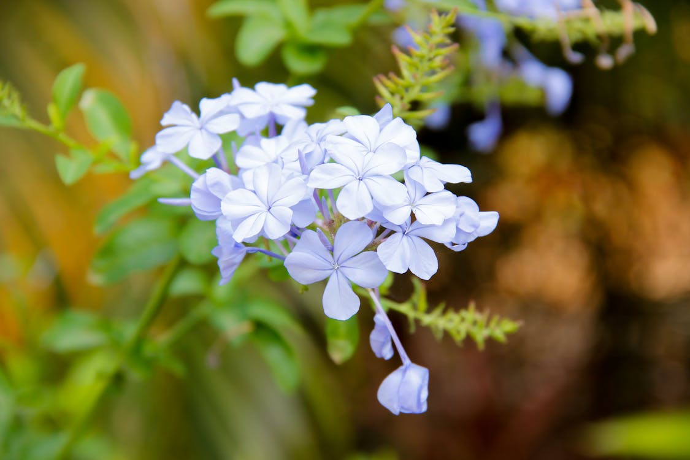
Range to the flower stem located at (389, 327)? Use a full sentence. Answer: The z-distance from the camera to the flower stem located at (389, 327) is 24.1 cm.
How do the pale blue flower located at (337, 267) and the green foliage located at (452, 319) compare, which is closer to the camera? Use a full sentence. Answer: Between the green foliage located at (452, 319) and the pale blue flower located at (337, 267), the nearer to the camera turns out to be the pale blue flower.
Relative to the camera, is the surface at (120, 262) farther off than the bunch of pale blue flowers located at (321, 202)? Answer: Yes.
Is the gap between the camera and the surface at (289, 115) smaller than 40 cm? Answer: Yes.
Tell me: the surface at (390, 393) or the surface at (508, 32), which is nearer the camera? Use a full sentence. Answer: When the surface at (390, 393) and the surface at (508, 32) are compared by distance to the camera, the closer is the surface at (390, 393).
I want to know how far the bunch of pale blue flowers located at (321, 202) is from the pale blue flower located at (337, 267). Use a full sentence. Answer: The bunch of pale blue flowers located at (321, 202) and the pale blue flower located at (337, 267) sit about 2.3 cm from each other.
